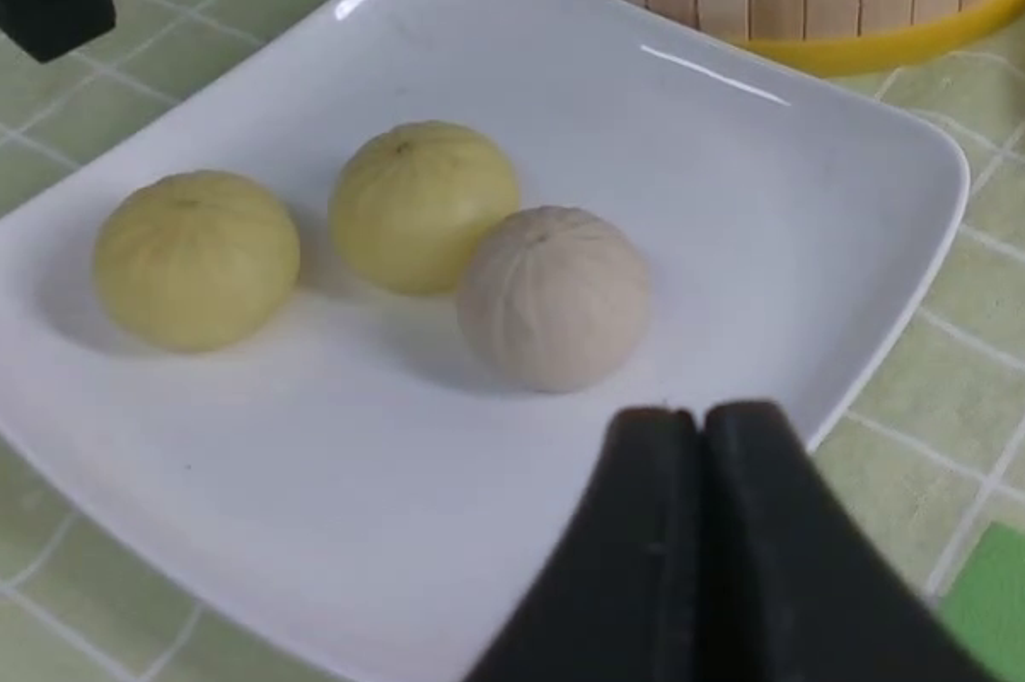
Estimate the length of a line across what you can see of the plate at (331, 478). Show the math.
True size: about 24.4 cm
Opposite edges: (111, 534), (791, 70)
Apparent size = sqrt((791 - 111)^2 + (534 - 70)^2) = 823 px
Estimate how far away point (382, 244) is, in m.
0.426
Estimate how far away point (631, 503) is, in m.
0.097
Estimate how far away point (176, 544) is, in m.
0.390
